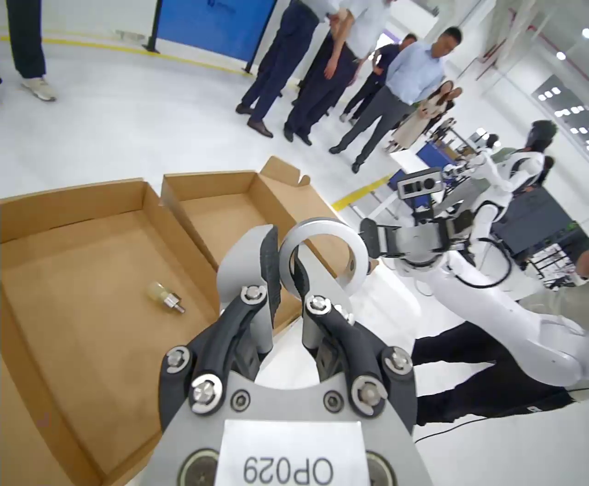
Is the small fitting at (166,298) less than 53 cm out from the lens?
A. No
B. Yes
B
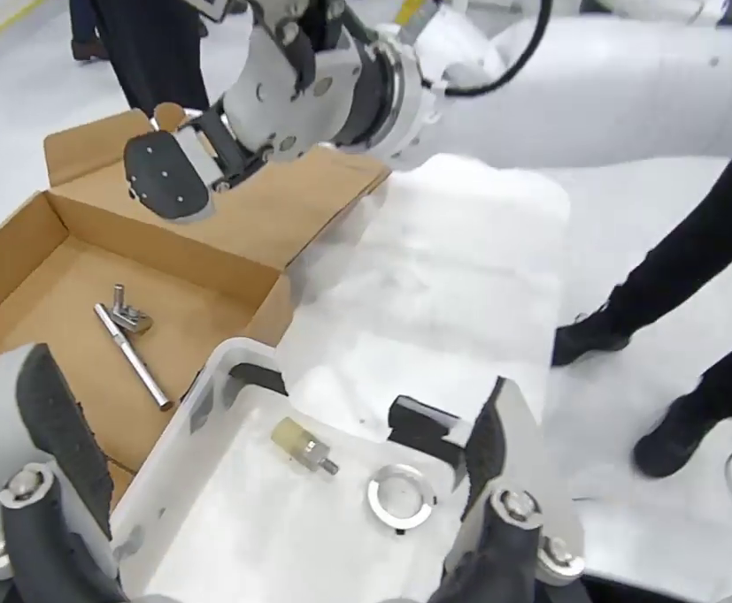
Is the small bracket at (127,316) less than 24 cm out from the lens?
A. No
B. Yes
A
